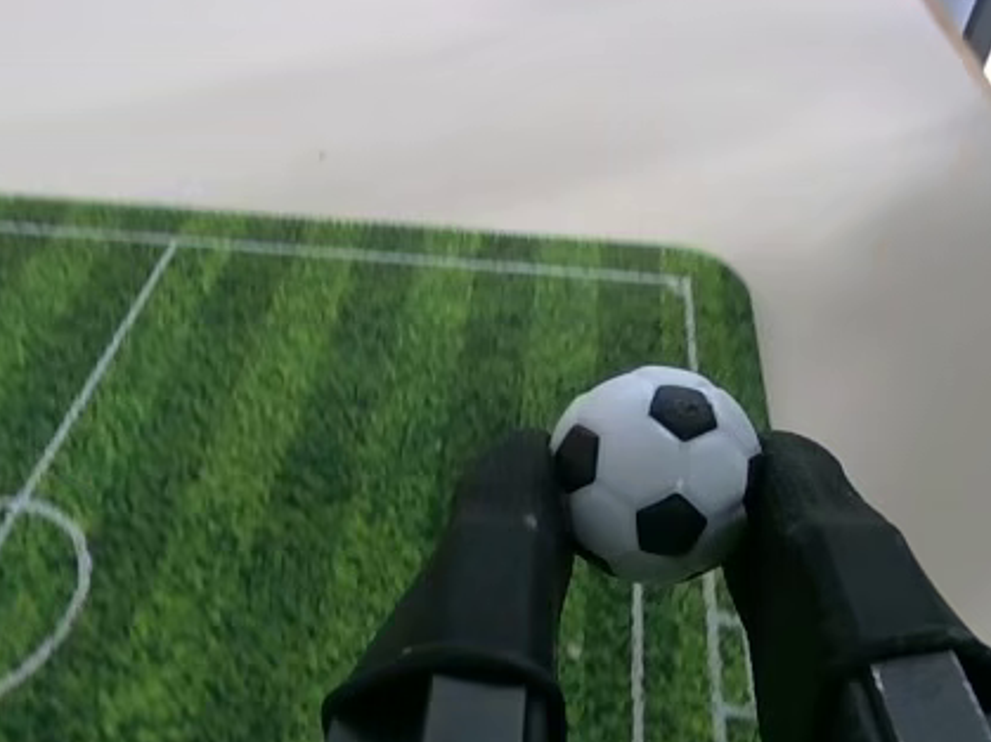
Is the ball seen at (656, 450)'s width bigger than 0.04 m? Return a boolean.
false
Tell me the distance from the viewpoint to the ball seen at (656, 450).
roughly 9.0 cm
